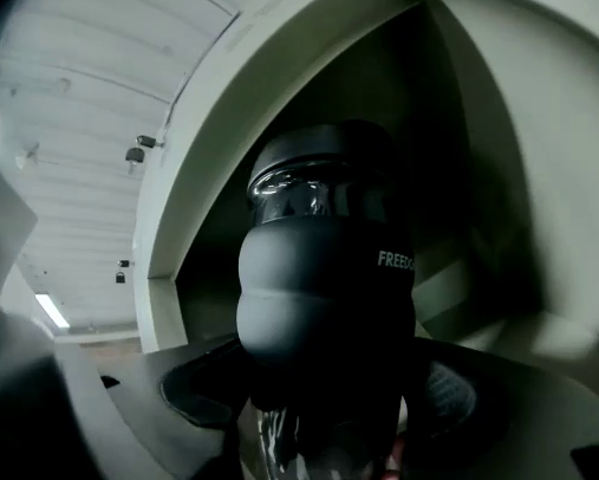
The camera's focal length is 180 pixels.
I need to know which is nearer the camera, the black bottle at column 324, row 299 or the point at column 197, row 241.
Answer:
black bottle at column 324, row 299
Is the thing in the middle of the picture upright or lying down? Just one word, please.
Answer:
Upright
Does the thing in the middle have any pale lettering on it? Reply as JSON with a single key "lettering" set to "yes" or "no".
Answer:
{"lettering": "yes"}
How far into the scene is the point at column 298, row 258, counting from the camera in inches? Number only.
Answer:
3.2
What distance is the point at column 336, row 137 from the camera at in inches? Number only.
Answer:
3.6
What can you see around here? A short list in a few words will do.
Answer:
black bottle, gripper fingers, pale cubby, ceiling, lights
Answer this for the image: the point at column 195, row 179 closer to the camera than the point at column 266, row 103?
Answer:
no
